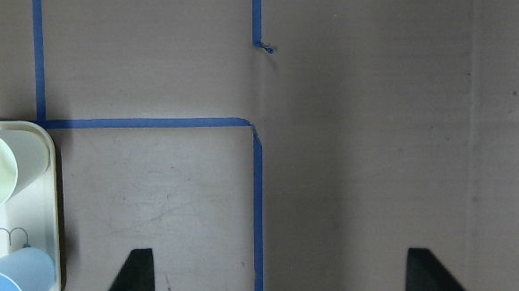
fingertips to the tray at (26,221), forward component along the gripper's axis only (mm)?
299 mm
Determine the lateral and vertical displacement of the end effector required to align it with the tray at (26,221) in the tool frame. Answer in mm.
left by 272 mm; down by 107 mm
